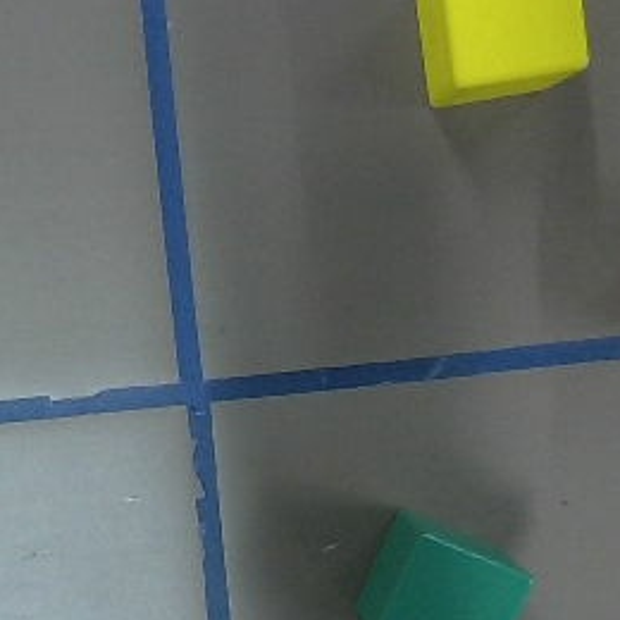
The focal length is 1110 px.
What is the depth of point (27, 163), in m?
0.463
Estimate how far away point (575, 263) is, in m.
0.463
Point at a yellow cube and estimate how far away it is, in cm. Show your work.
Position in the image: (499, 5)
Edges: (420, 32), (582, 5)
Size in pixels = √((582 - 420)² + (32 - 5)²) = 164 px
Real size ≈ 5.9 cm
Distance = focal length · real size / size in pixels = 1110 · 5.9 / 164 = 39.9 cm
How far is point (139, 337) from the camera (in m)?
0.472
